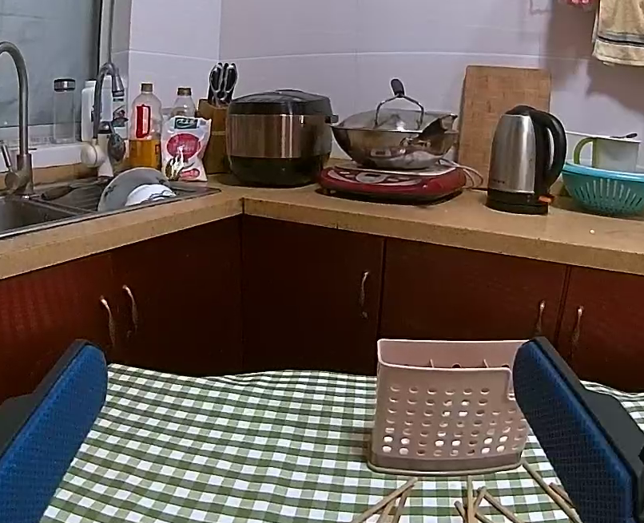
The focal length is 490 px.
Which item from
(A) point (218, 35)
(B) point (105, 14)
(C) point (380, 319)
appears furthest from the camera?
(A) point (218, 35)

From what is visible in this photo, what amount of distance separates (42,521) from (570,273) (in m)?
0.876

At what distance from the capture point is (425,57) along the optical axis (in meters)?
1.385

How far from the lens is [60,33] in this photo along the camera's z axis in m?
1.322

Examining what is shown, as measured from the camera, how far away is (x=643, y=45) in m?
1.002

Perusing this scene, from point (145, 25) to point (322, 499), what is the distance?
1508 mm

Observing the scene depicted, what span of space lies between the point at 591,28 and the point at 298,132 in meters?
0.887

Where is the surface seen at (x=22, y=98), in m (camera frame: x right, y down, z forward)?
(-0.735, -0.381, 0.998)

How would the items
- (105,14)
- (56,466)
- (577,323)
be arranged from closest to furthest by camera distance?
(56,466), (577,323), (105,14)

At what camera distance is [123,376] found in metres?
0.692

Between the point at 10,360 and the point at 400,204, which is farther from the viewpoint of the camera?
the point at 400,204

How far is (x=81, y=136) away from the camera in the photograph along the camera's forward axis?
1.335m

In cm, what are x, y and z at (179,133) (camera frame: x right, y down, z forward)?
(-40.2, -35.5, 131.5)

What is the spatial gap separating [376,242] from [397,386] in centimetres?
52.3

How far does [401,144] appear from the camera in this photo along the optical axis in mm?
1100

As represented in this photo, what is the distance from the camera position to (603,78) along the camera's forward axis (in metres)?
1.145

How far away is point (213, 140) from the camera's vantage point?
138.9 cm

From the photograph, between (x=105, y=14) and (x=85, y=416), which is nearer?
(x=85, y=416)

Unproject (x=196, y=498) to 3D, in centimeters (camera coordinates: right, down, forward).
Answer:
(-13.2, 25.7, 47.3)

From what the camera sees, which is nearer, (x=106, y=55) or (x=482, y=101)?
(x=482, y=101)

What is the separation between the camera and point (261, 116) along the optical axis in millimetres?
1181

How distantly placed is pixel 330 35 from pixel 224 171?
0.590m

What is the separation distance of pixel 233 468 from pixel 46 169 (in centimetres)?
106.1
